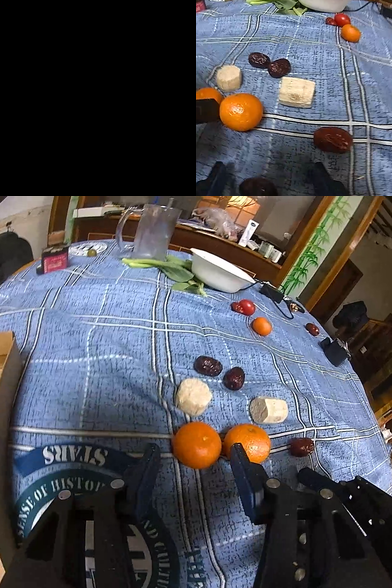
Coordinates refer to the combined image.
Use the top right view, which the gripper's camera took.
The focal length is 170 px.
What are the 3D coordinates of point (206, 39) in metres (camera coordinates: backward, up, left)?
(-0.268, 0.112, 0.152)

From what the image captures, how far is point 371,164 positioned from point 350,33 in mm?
207

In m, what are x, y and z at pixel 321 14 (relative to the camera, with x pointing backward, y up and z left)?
(-0.343, 0.185, -0.065)

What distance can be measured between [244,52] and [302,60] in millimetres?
84

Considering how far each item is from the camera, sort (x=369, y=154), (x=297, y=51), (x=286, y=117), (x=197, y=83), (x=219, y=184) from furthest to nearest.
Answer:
(x=297, y=51) > (x=197, y=83) > (x=286, y=117) > (x=369, y=154) > (x=219, y=184)

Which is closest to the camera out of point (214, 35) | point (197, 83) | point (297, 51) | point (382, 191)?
point (382, 191)

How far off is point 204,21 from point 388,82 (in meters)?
0.368

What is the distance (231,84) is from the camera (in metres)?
0.170

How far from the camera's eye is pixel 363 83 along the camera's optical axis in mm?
175

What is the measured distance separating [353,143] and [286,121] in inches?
2.44

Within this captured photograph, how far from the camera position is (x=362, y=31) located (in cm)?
29.9

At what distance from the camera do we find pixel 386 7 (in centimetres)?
40.3

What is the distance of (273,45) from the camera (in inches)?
9.53

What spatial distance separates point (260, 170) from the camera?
4.62 inches

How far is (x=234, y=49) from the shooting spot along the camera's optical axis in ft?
0.783

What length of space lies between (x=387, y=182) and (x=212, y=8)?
21.44 inches

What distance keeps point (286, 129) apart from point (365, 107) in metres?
0.078

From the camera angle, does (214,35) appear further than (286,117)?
Yes

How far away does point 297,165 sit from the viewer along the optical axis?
0.399 ft

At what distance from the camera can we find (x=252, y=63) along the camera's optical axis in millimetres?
200

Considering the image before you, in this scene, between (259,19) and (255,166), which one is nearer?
(255,166)

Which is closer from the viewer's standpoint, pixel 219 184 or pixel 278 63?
pixel 219 184

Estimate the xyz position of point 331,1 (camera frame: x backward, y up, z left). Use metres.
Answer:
(-0.321, 0.209, -0.086)
